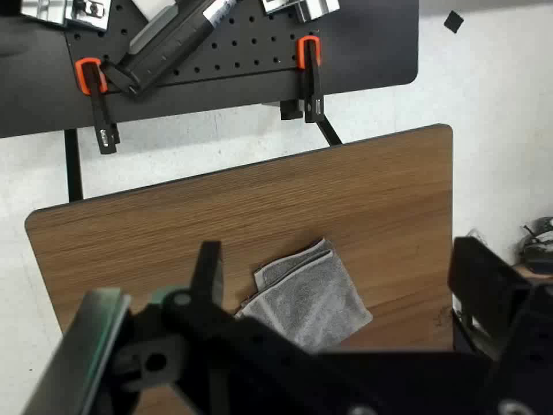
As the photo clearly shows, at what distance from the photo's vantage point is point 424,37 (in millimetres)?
1332

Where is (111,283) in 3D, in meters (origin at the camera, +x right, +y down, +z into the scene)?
(-0.232, 0.108, 0.590)

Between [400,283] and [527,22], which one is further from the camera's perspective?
[527,22]

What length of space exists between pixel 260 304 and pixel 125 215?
240 millimetres

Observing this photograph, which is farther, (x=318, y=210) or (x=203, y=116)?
(x=203, y=116)

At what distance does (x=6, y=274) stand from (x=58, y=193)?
0.281 m

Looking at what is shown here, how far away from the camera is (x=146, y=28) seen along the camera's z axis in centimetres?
48.9

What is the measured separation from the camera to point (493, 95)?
4.826 feet

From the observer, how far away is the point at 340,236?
679 mm

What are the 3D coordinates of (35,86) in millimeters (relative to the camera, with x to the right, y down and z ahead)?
(-285, -143, 495)

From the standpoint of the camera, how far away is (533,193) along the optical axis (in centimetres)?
166.1

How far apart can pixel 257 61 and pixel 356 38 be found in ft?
0.481

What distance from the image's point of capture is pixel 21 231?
1165 millimetres

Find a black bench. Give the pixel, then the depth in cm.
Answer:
(25, 86), 49.2 cm

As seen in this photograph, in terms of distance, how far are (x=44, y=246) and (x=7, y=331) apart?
2.956ft

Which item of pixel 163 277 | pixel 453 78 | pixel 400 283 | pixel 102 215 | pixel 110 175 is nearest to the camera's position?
pixel 102 215

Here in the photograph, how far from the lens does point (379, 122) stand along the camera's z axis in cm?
138.3

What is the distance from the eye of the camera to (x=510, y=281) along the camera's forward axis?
0.414 feet
